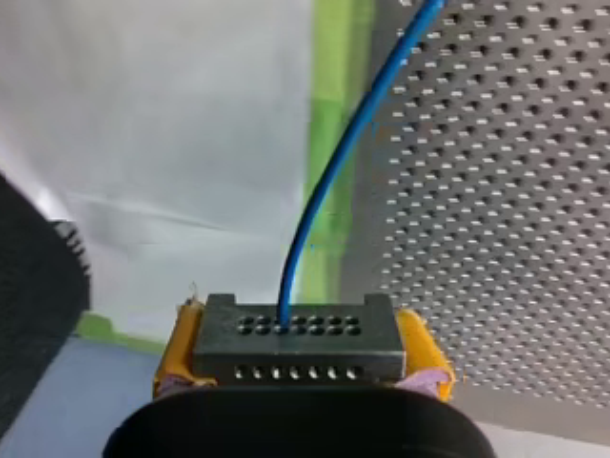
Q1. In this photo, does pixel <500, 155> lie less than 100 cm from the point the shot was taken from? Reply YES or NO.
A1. YES

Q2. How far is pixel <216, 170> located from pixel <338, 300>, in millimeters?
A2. Somewhere around 179 mm.

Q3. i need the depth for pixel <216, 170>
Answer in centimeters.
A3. Close to 51.8 cm.

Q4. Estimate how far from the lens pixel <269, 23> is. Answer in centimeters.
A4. About 41.5 cm from the camera.

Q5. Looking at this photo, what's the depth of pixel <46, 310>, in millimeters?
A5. Pixel <46, 310> sits about 617 mm away.

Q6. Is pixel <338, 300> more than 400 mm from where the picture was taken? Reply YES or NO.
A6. YES

